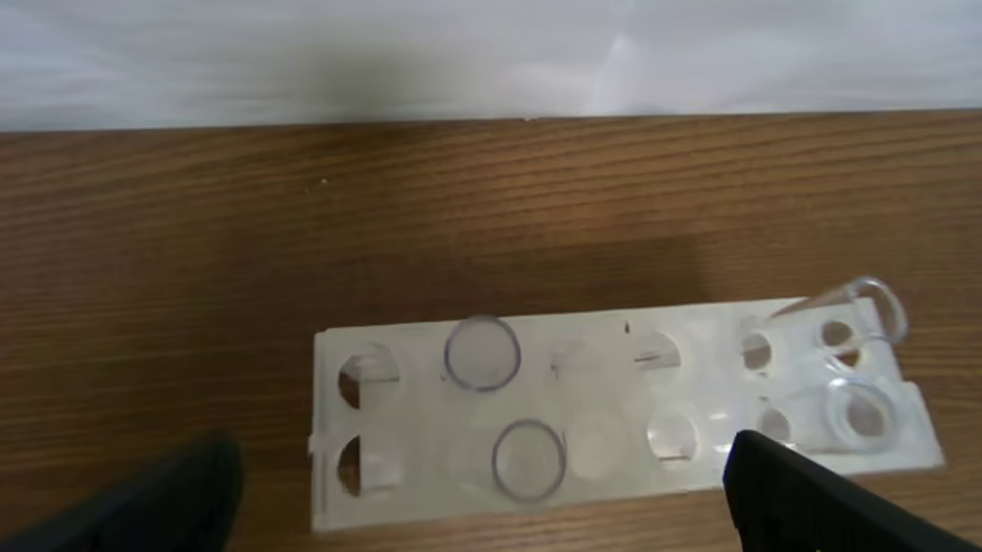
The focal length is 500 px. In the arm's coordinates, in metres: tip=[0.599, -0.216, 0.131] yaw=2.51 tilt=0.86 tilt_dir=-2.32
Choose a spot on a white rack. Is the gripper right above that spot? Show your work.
White rack: pixel (614, 422)
Spot straight below the gripper: (468, 466)
Error right in the picture ~ 0.042 m
Error up in the picture ~ 0.013 m
Picture right, in the arm's axes = (cos(yaw), sin(yaw)) = (cos(2.51), sin(2.51)) = (-0.807, 0.590)
Picture up, in the arm's axes = (-sin(yaw), cos(yaw)) = (-0.590, -0.807)
Move = error right * picture right + error up * picture up = 0.042 * (-0.807, 0.590) + 0.013 * (-0.590, -0.807) = (-0.042, 0.014) m
New position = tip + move = (0.599, -0.216) + (-0.042, 0.014) = (0.557, -0.202) m
Distance to move = sqrt((-0.042)**2 + 0.014**2) = 0.044 m
Lined up (within 0.02 m)? 0.044 >= 0.02, so no
